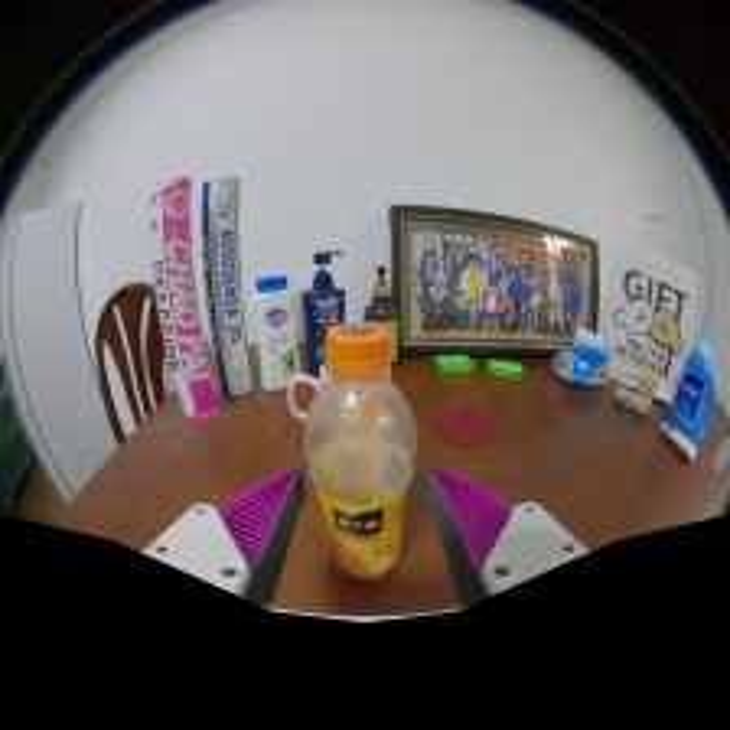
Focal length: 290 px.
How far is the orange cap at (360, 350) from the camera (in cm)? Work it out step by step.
Physical span ≈ 2.7 cm
Edge pixels: (327, 350), (386, 350)
Span in the image = 386 − 327 = 59 px
Depth = focal length × physical span / span in the image = 290 × 2.7 / 59 = 13.3 cm
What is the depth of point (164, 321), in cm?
33.7
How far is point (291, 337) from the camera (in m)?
0.50
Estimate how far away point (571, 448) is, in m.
0.33
